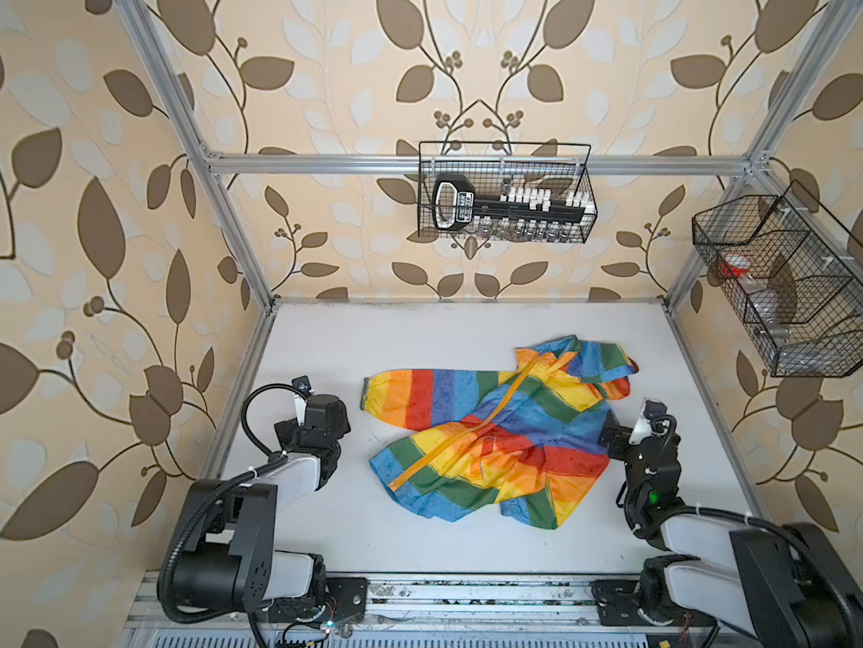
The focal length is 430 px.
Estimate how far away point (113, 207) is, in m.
0.708
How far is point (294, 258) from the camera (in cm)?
115.7
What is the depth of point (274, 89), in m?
0.835
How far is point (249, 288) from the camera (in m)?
1.194
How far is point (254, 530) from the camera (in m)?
0.446
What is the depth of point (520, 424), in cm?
93.7
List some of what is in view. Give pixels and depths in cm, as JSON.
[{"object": "black white tool in basket", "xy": [456, 205], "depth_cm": 84.9}, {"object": "red lidded clear container", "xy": [734, 265], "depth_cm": 81.9}]
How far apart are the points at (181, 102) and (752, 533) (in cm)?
116.7
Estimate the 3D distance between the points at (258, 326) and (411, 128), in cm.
71.1
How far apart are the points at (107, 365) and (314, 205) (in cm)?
55.1
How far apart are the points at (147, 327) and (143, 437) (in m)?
0.200
